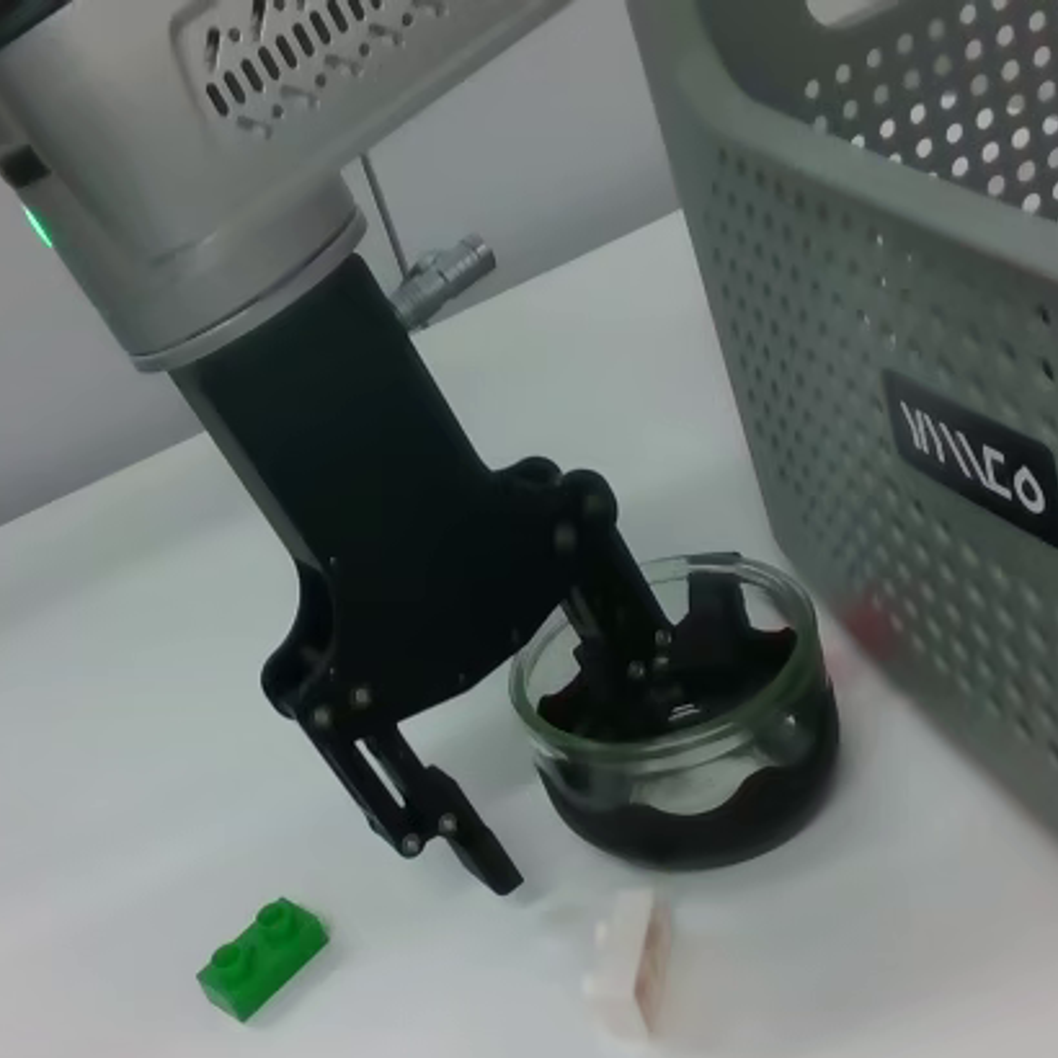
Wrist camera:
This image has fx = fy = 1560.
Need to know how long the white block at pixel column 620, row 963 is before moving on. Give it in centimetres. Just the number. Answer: 3.5
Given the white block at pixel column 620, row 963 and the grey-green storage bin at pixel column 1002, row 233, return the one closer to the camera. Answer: grey-green storage bin
